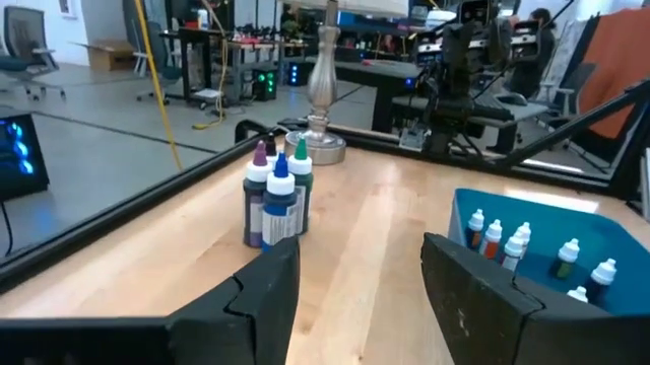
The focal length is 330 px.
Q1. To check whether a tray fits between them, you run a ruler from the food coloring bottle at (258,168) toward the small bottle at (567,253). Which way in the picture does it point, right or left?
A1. right

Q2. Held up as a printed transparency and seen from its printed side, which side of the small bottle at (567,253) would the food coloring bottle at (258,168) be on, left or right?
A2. left

